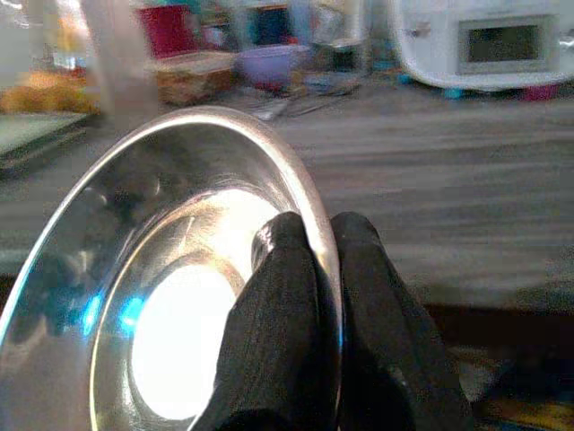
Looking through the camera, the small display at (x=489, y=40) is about 0.486 meters away.
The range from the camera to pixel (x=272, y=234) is 0.085 meters.
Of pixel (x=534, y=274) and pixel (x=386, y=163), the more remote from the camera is pixel (x=386, y=163).
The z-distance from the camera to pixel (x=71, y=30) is 0.562 meters.
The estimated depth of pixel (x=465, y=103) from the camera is 0.456 meters.
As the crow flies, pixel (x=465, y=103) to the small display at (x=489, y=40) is 0.108 meters.
